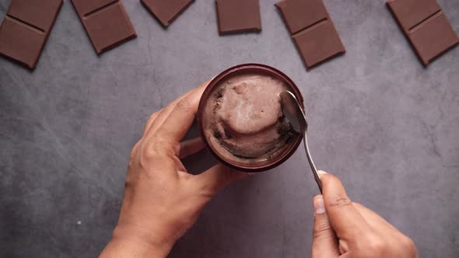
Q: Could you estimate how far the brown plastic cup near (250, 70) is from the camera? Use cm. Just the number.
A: 38.4
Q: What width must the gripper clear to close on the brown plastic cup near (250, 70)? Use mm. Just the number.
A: 83
